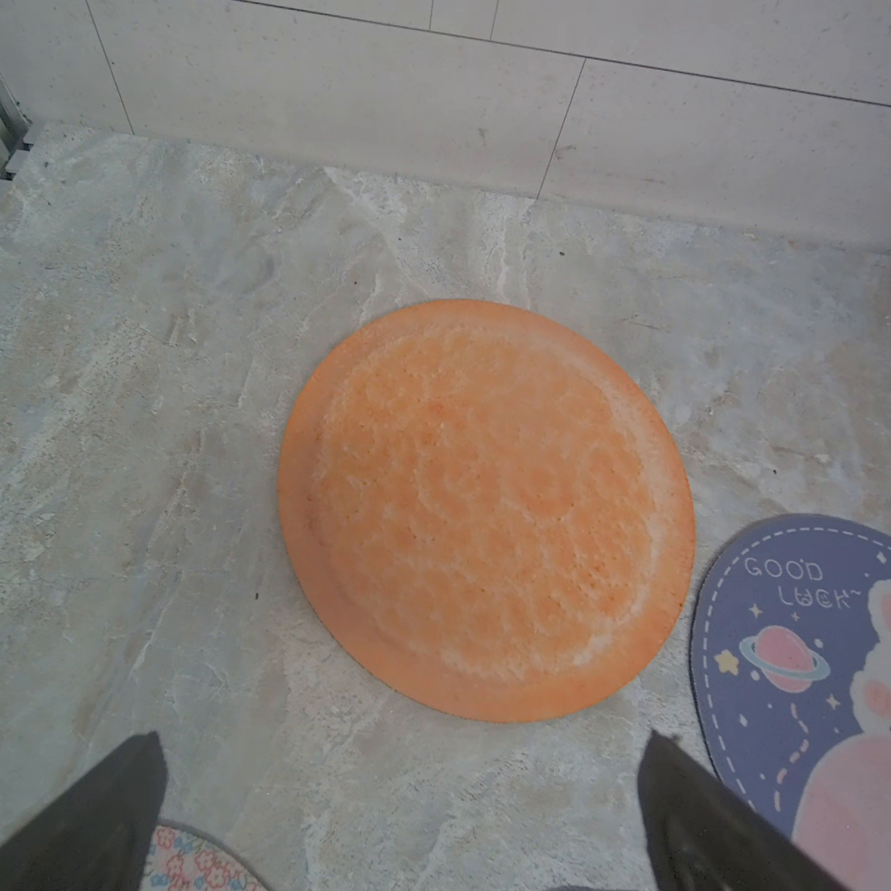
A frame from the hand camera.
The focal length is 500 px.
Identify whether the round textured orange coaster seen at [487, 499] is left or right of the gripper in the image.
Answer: Right
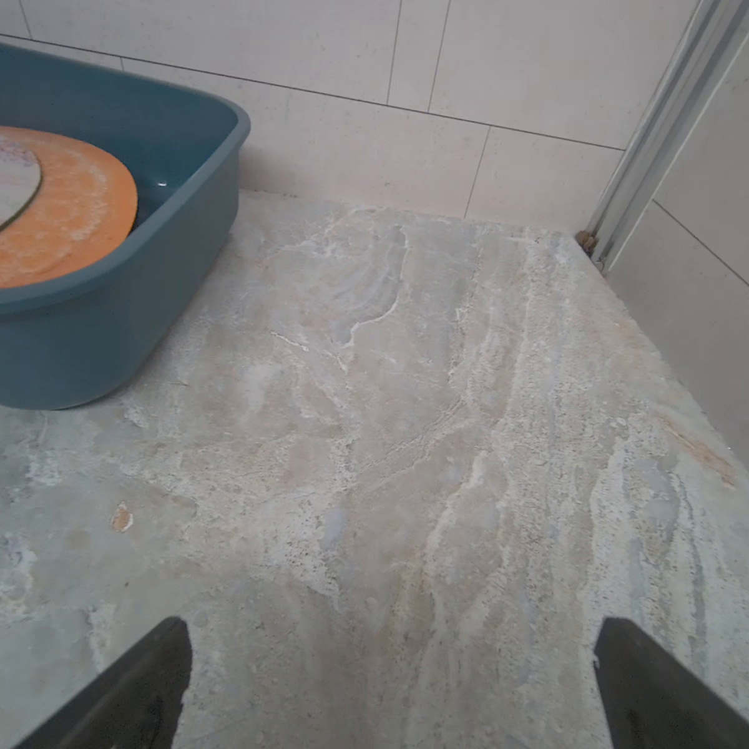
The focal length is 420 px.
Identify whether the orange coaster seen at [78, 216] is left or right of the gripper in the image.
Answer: Left
